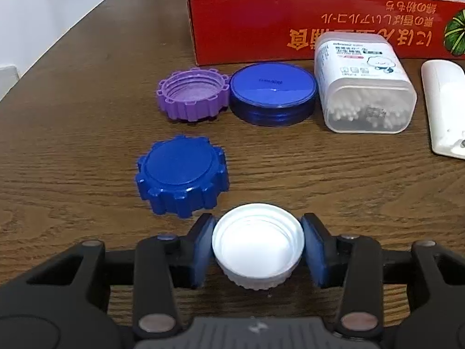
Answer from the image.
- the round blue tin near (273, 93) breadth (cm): 6.1
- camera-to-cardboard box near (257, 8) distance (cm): 29.0
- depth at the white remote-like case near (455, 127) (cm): 22.0
